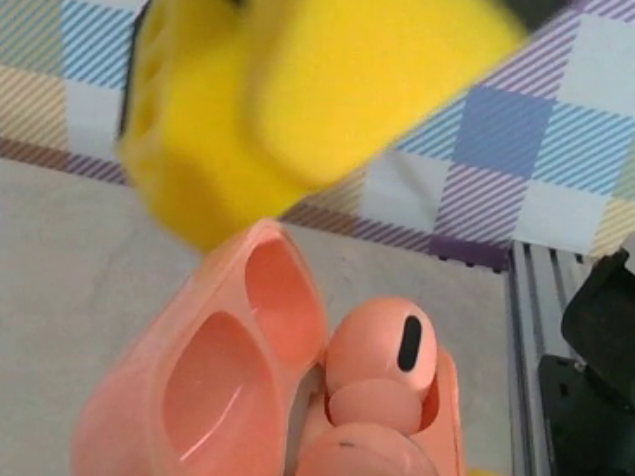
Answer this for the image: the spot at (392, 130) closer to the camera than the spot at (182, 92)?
yes

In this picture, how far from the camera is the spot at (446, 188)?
about 29.3 in

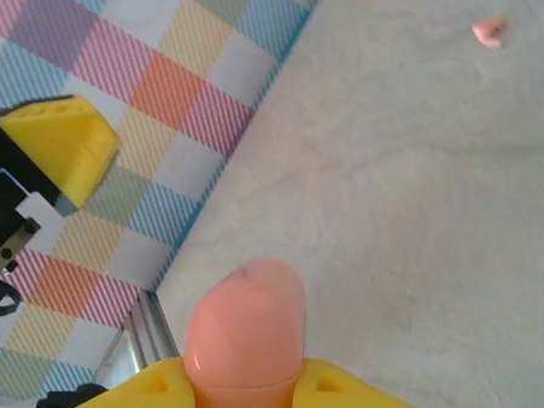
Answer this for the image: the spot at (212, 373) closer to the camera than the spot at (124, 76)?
yes

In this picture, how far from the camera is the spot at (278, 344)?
about 3.2 in

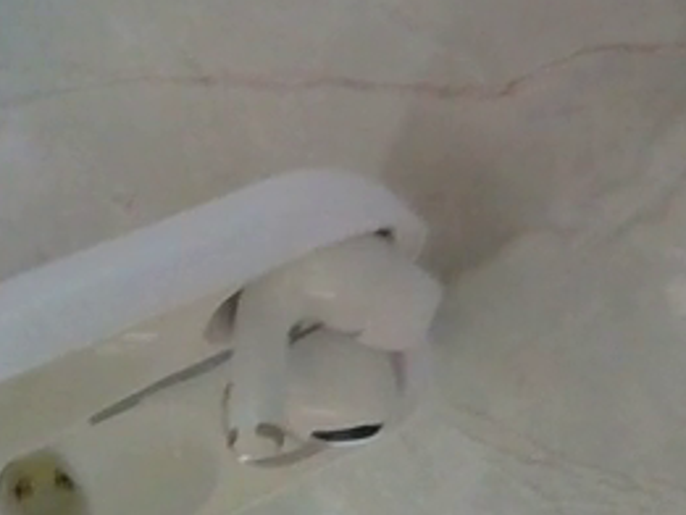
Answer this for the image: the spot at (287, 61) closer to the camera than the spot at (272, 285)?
no

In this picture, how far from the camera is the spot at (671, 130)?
about 4.4 in

